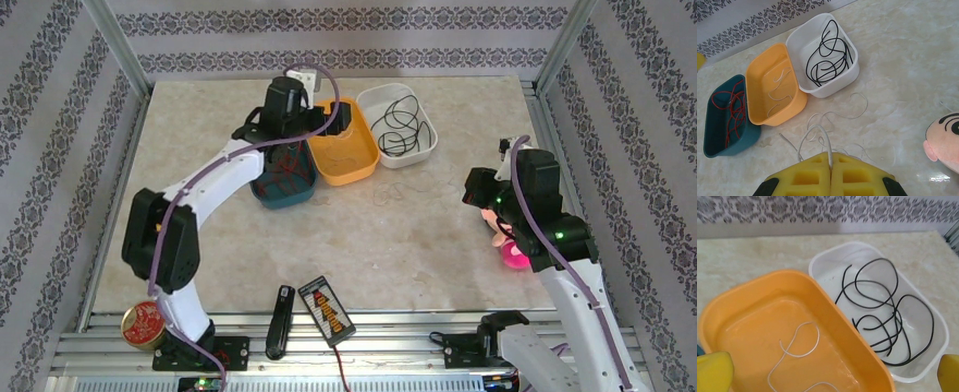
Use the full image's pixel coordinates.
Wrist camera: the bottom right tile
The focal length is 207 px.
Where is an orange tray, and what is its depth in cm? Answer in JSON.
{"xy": [842, 319], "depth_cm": 28.7}
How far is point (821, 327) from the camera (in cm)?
33.1
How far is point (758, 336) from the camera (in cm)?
30.3
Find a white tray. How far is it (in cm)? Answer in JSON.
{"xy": [926, 319], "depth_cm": 36.8}
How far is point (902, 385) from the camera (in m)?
0.33
